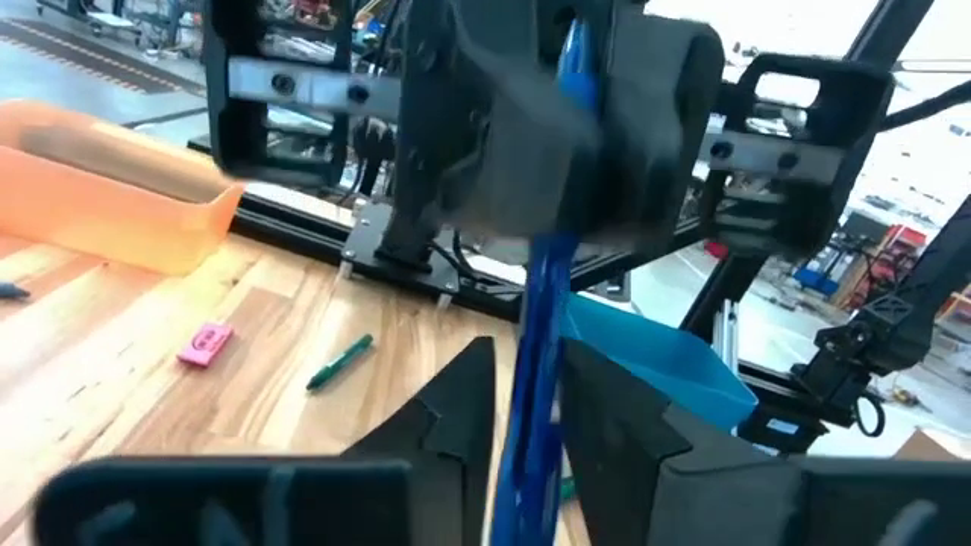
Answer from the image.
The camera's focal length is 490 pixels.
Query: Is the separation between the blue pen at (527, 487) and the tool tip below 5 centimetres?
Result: Yes
